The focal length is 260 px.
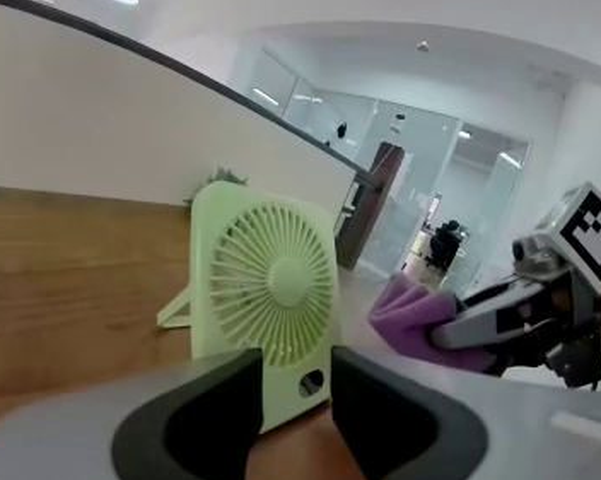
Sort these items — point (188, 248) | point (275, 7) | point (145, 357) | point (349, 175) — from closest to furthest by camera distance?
point (145, 357), point (188, 248), point (349, 175), point (275, 7)

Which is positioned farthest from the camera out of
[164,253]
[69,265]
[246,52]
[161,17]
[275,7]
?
[161,17]

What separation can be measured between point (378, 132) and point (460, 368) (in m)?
3.814

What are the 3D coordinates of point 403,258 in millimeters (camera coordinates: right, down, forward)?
(1407, 266, 3380)

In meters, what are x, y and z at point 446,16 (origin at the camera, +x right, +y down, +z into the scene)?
(0.977, -1.462, 1.216)

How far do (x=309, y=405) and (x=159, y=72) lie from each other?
0.518m

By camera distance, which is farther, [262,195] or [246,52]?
[246,52]

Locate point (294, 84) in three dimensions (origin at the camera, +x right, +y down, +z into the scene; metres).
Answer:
(-0.092, -2.516, 3.744)

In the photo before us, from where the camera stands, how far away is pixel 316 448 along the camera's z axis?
15.2 cm

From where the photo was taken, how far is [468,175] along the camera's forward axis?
3200 mm

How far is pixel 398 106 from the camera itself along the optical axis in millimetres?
3270

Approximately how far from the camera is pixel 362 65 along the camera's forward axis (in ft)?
10.804

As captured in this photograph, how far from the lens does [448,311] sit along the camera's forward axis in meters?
0.184

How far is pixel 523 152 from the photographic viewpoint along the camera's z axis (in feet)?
8.310

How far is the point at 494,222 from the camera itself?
9.168 ft

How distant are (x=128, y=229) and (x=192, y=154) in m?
0.227

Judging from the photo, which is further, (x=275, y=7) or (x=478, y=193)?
(x=478, y=193)

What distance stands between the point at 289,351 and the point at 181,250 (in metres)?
0.256

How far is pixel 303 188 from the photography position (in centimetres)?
84.3

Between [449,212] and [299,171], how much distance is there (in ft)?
11.179

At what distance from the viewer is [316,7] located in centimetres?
179.0

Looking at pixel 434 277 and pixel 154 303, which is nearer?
pixel 154 303

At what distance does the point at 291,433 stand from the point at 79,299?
0.676 feet
